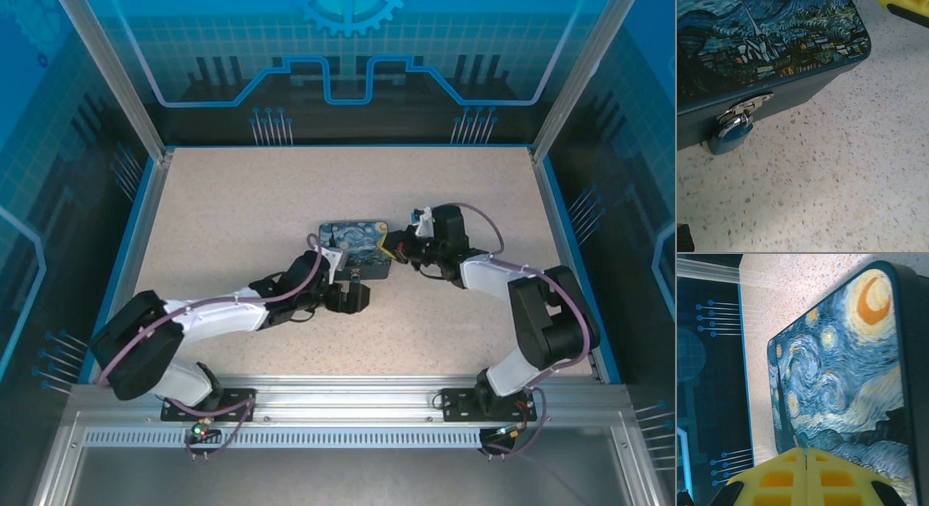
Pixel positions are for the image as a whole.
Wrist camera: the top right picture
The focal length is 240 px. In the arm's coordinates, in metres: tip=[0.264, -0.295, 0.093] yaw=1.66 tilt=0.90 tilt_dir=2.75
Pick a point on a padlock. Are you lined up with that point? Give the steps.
Padlock: pixel (734, 127)
Going straight down, the gripper lands at: (748, 231)
Error right in the picture: about -0.022 m
Error up in the picture: about 0.057 m
Picture right, in the arm's axes = (cos(yaw), sin(yaw)) = (cos(1.66), sin(1.66)) = (-0.089, 0.996)
Picture up, in the arm's axes = (-sin(yaw), cos(yaw)) = (-0.996, -0.089)
Move = error right * picture right + error up * picture up = -0.022 * (-0.089, 0.996) + 0.057 * (-0.996, -0.089) = (-0.055, -0.027) m
New position = tip + move = (0.264, -0.295) + (-0.055, -0.027) = (0.209, -0.322) m
Length of the move = sqrt((-0.055)^2 + (-0.027)^2) = 0.061 m
Lined up (within 0.02 m)? 0.061 >= 0.02, so no
